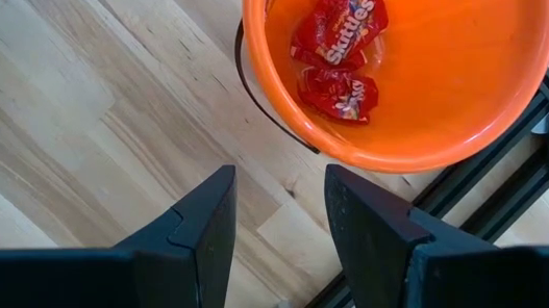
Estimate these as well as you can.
The left/right gap between the gripper fingers and the orange bucket @ (497, 90) measures 13.0 cm right.
The approach-axis offset between the TCP and the orange bucket @ (497, 90) is 9.2 cm.
